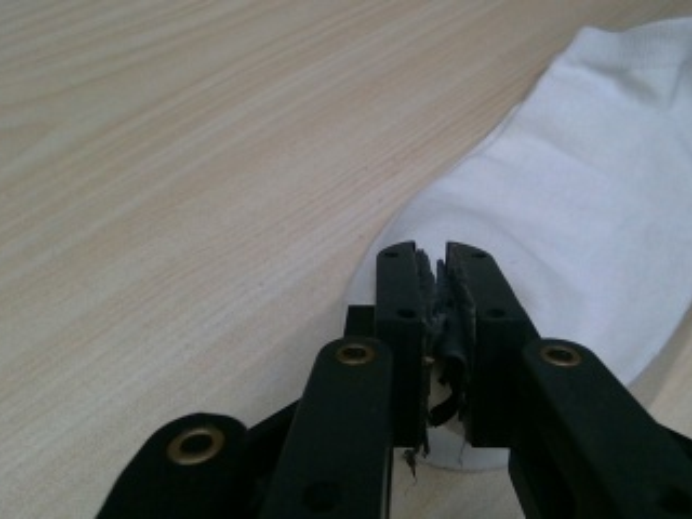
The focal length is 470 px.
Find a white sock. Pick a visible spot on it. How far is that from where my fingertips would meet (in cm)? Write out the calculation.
Where the fingertips would meet: pixel (431, 290), depth: about 11.4 cm
White sock: pixel (606, 187), depth: about 15.0 cm
Forward = object depth - fingertip depth = 15.0 - 11.4 = 3.6 cm
Right of the fingertips: about 5.9 cm
Down from the fingertips: about -3.1 cm
Straight-line distance = sqrt(forward^2 + right^2 + down^2) = sqrt(3.6^2 + 5.9^2 + (-3.1)^2) = 7.6 cm
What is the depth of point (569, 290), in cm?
11.9
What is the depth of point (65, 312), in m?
0.128
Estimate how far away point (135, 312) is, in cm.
13.0
